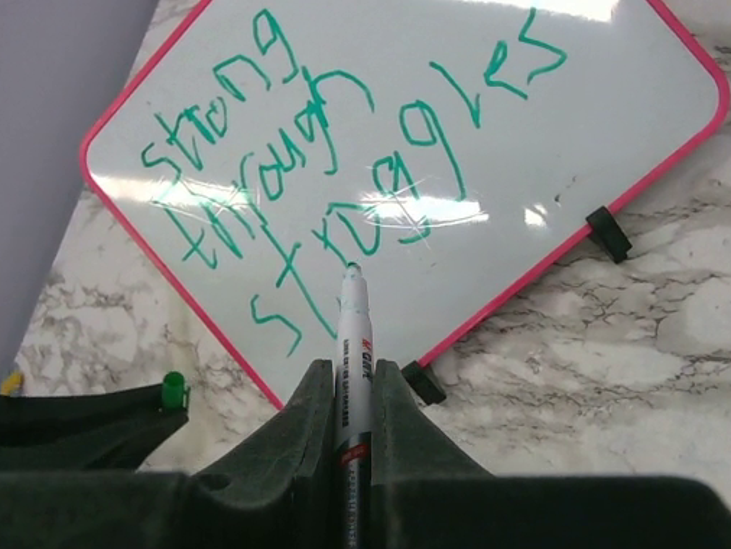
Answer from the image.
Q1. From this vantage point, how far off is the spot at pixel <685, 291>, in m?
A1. It's roughly 0.330m from the lens.

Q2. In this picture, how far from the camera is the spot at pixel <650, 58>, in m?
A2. 0.325m.

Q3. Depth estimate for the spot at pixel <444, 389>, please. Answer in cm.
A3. Approximately 39.1cm.

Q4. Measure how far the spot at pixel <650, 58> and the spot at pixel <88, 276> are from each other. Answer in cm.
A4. Roughly 60.3cm.

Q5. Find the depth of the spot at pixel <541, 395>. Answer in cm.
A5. Its depth is about 35.5cm.

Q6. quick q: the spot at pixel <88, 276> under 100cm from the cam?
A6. Yep.

